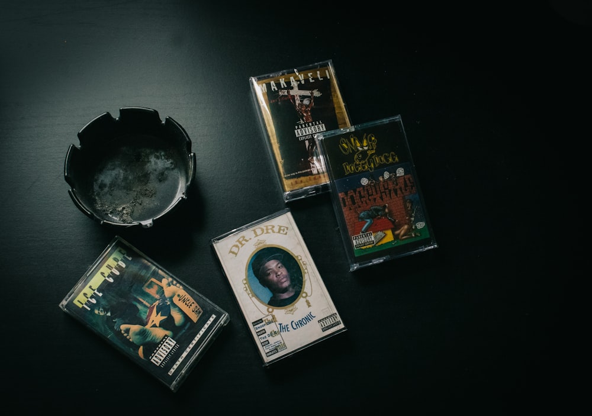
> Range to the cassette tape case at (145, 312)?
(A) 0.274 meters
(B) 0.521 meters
(B) 0.521 meters
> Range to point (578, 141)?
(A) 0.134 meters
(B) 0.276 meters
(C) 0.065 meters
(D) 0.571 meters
(D) 0.571 meters
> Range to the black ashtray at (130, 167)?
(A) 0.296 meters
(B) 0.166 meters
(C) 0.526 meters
(C) 0.526 meters
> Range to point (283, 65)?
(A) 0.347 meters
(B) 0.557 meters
(B) 0.557 meters
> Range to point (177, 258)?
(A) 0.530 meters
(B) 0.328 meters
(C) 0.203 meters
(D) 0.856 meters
(A) 0.530 meters
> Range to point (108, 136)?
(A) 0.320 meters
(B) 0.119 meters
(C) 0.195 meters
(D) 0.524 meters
(D) 0.524 meters
